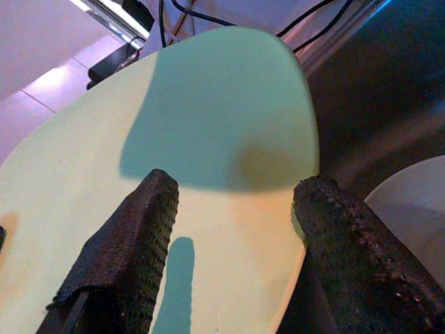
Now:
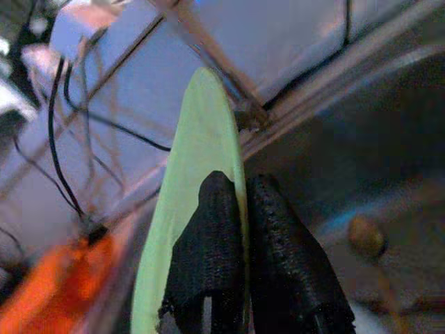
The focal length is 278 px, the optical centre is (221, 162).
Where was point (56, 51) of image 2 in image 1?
out of view
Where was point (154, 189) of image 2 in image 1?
hidden
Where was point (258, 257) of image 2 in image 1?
on the gripper
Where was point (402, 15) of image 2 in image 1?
out of view
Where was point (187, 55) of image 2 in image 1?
out of view
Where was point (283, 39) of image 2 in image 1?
out of view
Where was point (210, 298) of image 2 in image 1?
on the gripper
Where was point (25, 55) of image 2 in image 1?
out of view
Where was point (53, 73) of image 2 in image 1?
out of view
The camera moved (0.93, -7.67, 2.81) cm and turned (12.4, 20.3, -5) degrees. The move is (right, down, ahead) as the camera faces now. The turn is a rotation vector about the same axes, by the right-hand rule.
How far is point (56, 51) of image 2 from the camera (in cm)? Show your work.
Match in image 1: out of view, so can't triangulate
Depth ~ 35.0 cm
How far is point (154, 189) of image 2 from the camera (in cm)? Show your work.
Match in image 1: hidden, so can't triangulate
Depth ~ 47.0 cm
